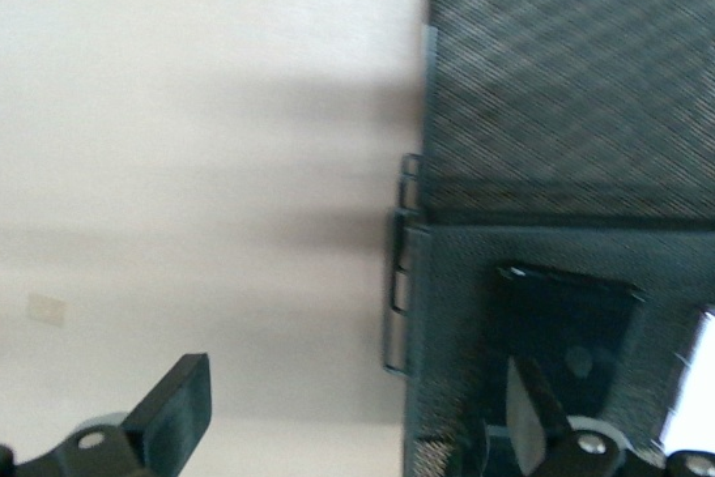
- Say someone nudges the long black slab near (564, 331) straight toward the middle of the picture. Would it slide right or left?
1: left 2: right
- 1
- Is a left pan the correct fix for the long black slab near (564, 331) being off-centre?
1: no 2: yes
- 1
